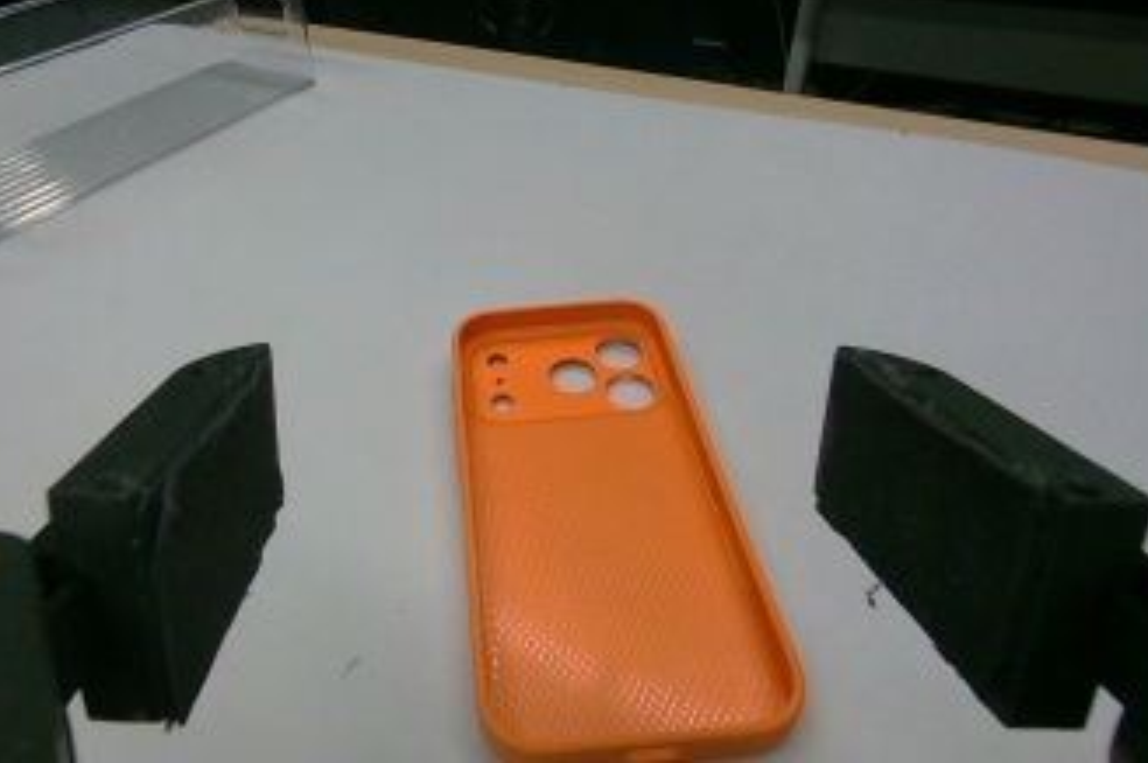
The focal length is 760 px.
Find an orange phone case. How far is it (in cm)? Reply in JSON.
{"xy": [635, 659], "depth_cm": 18.6}
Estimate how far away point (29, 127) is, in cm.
36.1
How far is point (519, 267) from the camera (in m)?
0.326
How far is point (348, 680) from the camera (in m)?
0.187
